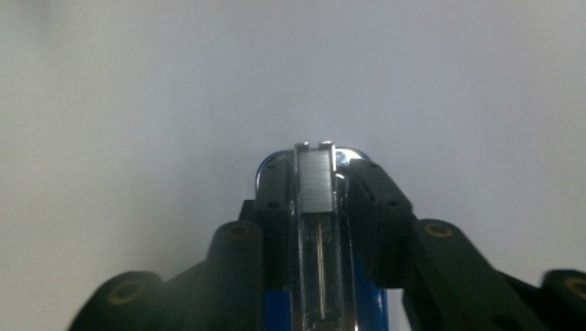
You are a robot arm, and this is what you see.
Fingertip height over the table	3.3 cm
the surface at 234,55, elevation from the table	0.0 cm
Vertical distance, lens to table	14.4 cm
